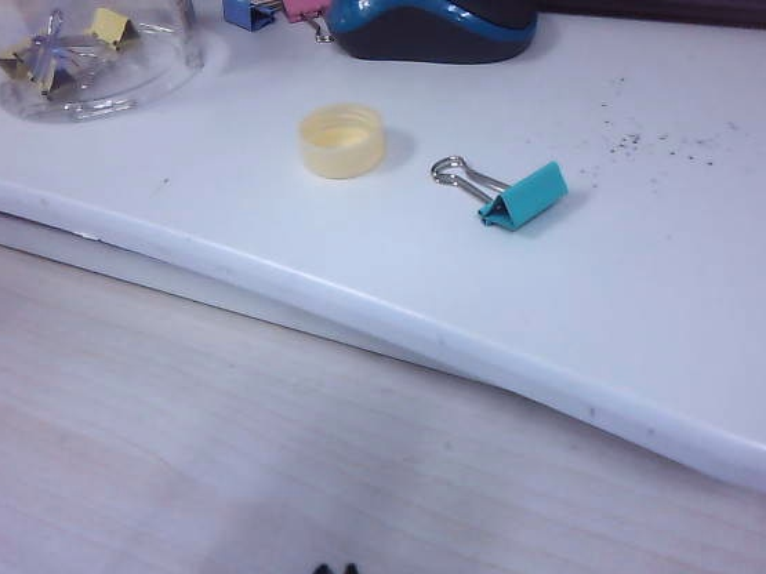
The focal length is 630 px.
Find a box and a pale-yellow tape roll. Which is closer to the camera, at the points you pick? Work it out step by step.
Box: pixel (159, 62), depth: about 27.5 cm
Pale-yellow tape roll: pixel (344, 142), depth: about 24.3 cm
Compare the depths: 24.3 < 27.5
Answer: pale-yellow tape roll
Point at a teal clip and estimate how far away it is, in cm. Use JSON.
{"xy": [523, 198], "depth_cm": 19.9}
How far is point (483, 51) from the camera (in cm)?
28.1
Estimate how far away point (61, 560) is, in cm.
20.0
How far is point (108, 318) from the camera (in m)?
0.272
